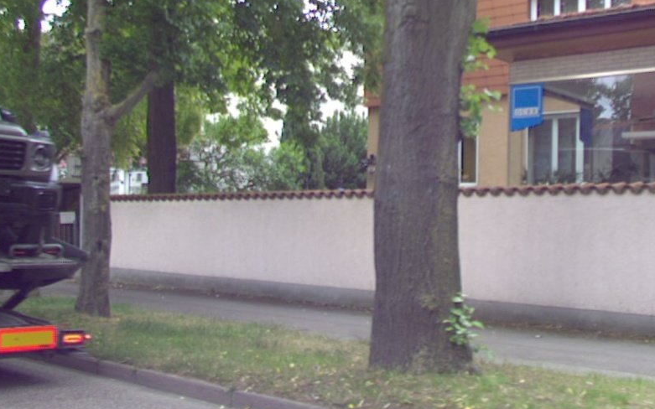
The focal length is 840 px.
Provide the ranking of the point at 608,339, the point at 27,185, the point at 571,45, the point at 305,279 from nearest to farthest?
the point at 27,185, the point at 608,339, the point at 571,45, the point at 305,279

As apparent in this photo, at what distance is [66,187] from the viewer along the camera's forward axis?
6.76 meters

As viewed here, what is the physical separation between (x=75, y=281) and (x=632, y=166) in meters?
10.9

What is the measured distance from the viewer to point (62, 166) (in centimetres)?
684

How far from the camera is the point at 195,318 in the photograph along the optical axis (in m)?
12.2

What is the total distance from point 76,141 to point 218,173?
24626mm

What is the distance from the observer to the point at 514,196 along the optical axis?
10856mm

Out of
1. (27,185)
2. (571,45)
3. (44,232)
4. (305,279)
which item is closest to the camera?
(27,185)

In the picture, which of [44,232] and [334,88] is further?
[334,88]

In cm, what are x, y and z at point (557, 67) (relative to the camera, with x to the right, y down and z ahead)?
(360, -208, 1288)

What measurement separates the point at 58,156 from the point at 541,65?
8.49m

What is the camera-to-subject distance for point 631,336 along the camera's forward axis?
31.8ft

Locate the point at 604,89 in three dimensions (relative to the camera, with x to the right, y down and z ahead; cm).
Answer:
(518, -210, 1539)

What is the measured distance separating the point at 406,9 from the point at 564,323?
16.8ft

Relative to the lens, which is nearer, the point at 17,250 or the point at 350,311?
the point at 17,250

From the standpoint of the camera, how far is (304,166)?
118 ft

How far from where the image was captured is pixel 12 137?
6.49m

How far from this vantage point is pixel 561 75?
12.8 meters

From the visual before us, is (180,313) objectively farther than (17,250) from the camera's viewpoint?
Yes

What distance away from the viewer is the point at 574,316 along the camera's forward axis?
33.6ft

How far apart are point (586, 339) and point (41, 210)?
6.23m

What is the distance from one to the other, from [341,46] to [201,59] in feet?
21.5

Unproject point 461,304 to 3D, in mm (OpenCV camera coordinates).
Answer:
(1135, 820, 7013)
